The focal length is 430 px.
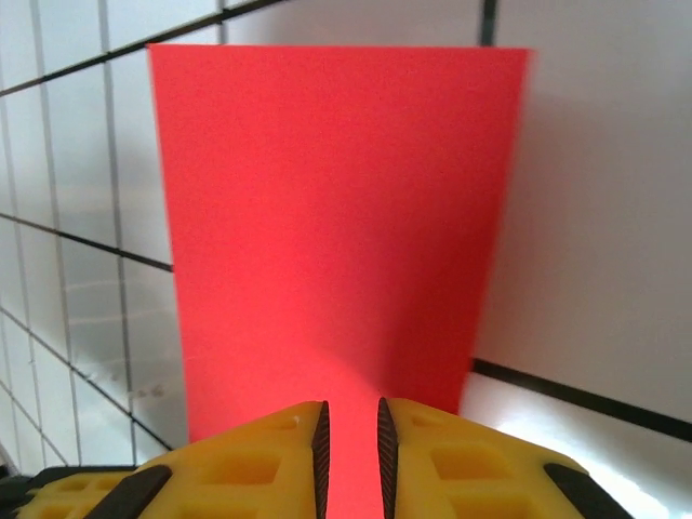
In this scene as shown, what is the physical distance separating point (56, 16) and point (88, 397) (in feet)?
0.808

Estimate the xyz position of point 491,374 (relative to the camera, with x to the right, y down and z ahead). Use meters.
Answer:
(0.036, 0.027, 0.105)

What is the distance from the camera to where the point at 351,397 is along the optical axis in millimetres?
97

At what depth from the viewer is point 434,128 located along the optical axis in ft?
0.224

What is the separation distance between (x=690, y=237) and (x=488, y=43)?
0.057 metres

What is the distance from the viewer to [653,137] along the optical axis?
7.8 centimetres

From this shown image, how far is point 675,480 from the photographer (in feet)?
0.273

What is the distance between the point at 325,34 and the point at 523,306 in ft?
0.306

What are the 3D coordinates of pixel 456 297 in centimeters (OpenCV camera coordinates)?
(2.0, 0.6, 7.5)

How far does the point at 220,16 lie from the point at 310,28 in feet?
0.156

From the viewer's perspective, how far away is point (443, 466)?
0.229ft

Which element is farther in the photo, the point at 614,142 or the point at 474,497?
the point at 614,142

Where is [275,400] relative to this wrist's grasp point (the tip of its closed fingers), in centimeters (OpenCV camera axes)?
(-2.1, 0.3, 2.5)

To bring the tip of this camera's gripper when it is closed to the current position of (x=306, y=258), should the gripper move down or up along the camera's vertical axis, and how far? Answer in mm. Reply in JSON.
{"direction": "up", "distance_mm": 36}

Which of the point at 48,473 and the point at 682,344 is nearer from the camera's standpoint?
the point at 682,344

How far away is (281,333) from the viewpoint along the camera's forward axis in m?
0.106

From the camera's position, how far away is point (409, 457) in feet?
0.216

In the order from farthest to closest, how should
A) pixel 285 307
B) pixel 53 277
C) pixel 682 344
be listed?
1. pixel 53 277
2. pixel 285 307
3. pixel 682 344

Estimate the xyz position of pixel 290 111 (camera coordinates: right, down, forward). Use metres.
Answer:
(-0.011, -0.030, 0.084)

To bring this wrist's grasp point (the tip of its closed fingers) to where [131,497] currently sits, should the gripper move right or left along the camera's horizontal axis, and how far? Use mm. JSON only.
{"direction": "left", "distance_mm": 31}

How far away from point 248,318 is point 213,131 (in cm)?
4.8

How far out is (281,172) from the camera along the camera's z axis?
89mm

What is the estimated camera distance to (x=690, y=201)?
7.6cm

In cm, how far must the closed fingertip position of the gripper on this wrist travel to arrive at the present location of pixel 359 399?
0.5

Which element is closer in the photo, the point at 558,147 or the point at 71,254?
the point at 558,147

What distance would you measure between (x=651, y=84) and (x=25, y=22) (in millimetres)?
361

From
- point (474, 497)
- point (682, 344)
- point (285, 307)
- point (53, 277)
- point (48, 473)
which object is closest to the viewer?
point (474, 497)
